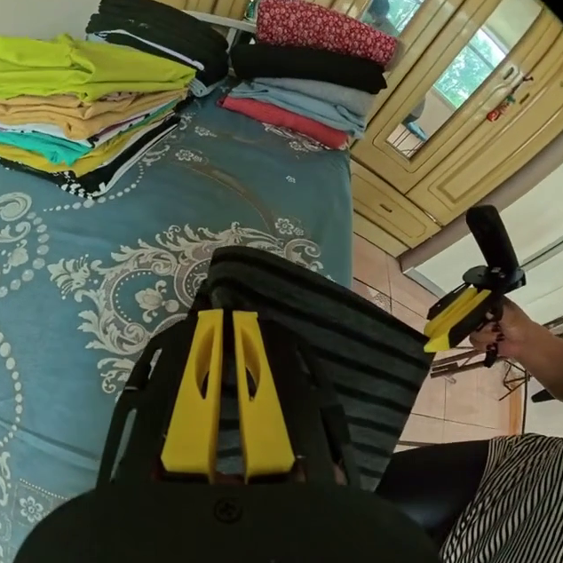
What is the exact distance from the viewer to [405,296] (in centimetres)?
161.2

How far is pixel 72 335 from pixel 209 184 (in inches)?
14.24

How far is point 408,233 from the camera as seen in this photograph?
1.50m

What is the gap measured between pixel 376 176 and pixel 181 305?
1223mm

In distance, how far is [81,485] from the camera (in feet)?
0.52

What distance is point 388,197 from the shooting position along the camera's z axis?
130.1 cm

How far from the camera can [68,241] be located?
0.29 meters

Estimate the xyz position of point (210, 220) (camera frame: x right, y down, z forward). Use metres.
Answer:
(-0.118, -0.108, 0.418)

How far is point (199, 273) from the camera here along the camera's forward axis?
0.36 metres

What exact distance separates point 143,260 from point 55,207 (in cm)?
20.2

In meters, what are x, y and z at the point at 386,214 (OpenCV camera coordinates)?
(0.617, -0.396, 1.406)

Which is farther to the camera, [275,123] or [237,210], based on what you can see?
[275,123]

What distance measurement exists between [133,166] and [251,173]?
246 mm

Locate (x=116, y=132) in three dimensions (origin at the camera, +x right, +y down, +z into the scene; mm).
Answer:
(-252, -261, 319)

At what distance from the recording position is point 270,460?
5.7cm

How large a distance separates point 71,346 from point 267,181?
0.49 m

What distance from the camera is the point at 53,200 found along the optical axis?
0.996ft

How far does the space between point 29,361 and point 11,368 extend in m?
0.03

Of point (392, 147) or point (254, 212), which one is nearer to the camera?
point (254, 212)

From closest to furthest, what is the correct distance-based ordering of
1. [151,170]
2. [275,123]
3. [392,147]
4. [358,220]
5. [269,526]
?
[269,526] < [151,170] < [275,123] < [392,147] < [358,220]

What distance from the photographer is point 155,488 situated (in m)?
0.04

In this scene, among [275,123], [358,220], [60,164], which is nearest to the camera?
[60,164]

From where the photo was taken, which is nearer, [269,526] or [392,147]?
[269,526]
